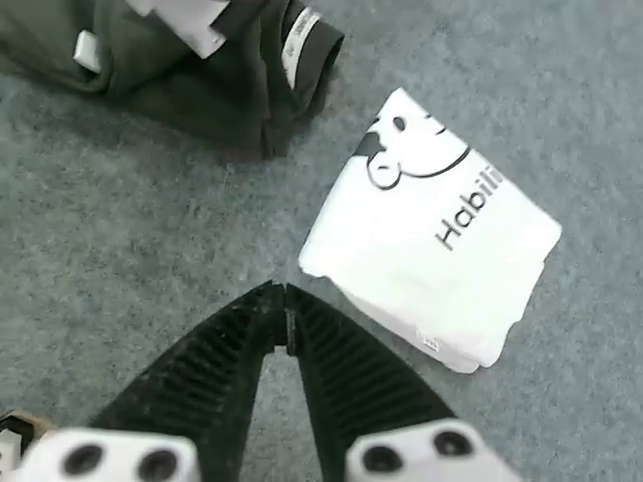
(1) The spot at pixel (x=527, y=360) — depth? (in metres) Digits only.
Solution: 0.363
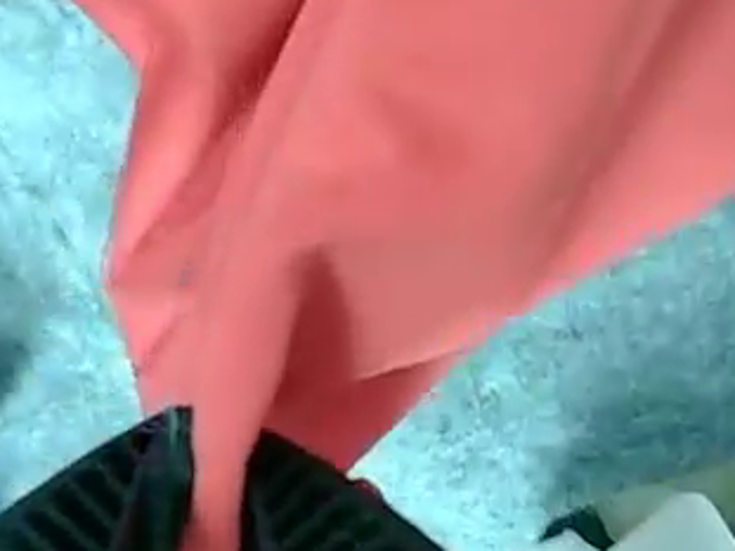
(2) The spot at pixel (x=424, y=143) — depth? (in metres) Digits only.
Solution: 0.158
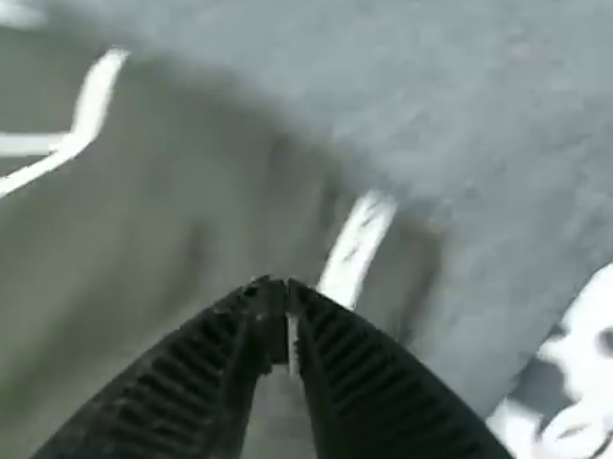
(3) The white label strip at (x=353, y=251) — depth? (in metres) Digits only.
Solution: 0.195
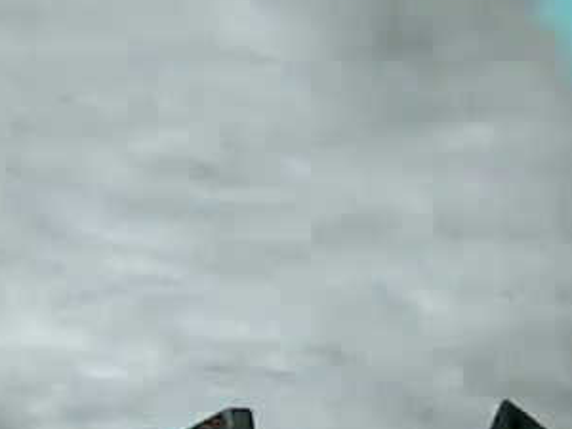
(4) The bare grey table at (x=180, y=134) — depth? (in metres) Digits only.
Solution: 0.173
